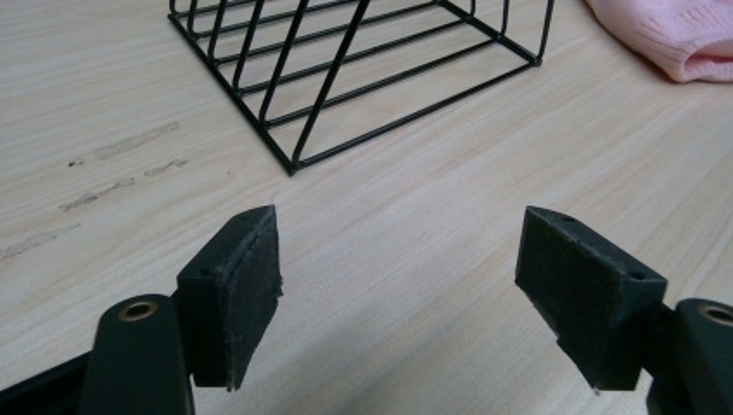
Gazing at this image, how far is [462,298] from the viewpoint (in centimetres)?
15.1

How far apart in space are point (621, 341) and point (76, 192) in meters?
0.200

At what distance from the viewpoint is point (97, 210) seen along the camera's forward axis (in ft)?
0.519

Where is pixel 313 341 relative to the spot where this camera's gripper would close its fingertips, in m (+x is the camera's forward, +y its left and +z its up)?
(0.022, 0.029, -0.041)

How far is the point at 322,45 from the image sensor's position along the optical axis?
0.247 meters

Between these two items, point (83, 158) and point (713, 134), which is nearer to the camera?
point (83, 158)

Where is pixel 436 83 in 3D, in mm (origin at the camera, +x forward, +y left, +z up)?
(234, -43, 77)

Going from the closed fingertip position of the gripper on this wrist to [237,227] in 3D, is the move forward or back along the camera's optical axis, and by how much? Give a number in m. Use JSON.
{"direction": "back", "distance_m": 0.027}

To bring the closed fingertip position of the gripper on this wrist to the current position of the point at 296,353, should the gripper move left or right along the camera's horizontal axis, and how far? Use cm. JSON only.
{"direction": "left", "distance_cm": 3.4}

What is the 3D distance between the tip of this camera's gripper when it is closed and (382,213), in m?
0.058

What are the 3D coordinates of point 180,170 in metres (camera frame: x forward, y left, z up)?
(0.175, 0.087, 0.018)

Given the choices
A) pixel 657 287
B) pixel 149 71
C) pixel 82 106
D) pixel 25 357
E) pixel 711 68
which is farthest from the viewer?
pixel 711 68

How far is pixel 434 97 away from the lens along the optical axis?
22.5 cm

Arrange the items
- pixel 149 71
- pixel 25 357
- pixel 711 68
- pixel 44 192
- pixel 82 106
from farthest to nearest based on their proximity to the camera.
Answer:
pixel 711 68
pixel 149 71
pixel 82 106
pixel 44 192
pixel 25 357

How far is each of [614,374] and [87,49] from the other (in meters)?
0.291

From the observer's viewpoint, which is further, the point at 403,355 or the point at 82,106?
the point at 82,106

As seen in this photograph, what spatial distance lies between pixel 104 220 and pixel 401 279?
126mm

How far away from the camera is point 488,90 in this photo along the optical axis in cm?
23.5

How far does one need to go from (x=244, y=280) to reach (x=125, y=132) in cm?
15.5

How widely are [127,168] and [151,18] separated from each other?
136mm

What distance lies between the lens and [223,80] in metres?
0.212

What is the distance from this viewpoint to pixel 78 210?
157mm

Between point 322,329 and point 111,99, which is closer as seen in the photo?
point 322,329

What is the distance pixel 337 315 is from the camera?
14.2cm

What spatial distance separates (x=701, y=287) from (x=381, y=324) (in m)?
0.143

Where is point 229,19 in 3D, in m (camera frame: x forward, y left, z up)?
(0.255, 0.094, 0.129)

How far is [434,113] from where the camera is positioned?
21.6cm
